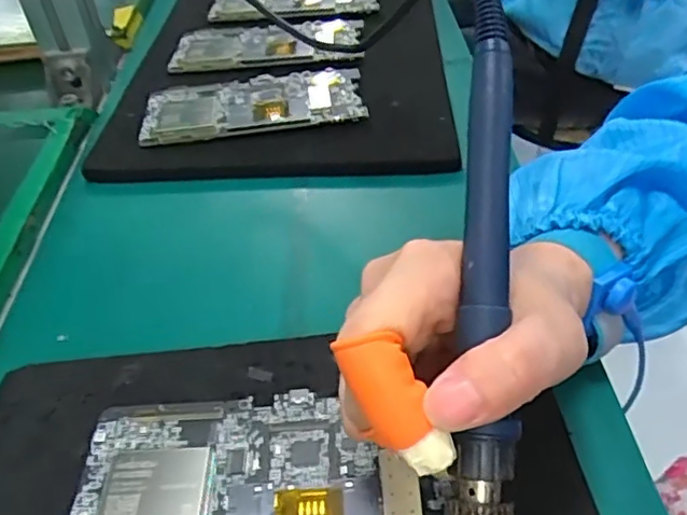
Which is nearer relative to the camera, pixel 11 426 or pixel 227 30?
pixel 11 426

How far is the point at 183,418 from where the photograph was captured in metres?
0.27

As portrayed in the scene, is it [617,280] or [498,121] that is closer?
[498,121]

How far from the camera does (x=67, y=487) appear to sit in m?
0.25

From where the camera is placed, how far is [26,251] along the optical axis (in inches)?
14.38

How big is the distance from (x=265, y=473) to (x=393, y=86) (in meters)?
0.30

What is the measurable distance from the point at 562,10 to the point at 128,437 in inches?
31.08

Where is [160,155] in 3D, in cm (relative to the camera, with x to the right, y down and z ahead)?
(-12.2, -6.8, 42.3)

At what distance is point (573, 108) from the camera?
2.912 feet

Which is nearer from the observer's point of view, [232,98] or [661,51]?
[232,98]

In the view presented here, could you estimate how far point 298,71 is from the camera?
18.90 inches

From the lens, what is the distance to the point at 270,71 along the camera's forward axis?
486 mm

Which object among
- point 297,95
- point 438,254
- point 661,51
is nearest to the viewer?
point 438,254

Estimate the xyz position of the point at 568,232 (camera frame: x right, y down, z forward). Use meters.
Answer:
(0.099, -0.011, 0.278)

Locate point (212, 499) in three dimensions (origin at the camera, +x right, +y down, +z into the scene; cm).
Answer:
(-5.0, 9.2, 23.9)

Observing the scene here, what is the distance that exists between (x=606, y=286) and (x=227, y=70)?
0.35m

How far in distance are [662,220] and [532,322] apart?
135mm

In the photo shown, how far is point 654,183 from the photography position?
0.29 m

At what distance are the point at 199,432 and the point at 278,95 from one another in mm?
272

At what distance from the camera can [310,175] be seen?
41.1 cm

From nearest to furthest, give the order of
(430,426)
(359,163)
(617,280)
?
(430,426), (617,280), (359,163)

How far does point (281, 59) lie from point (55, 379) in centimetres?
30.4

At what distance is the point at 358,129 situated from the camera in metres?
0.43
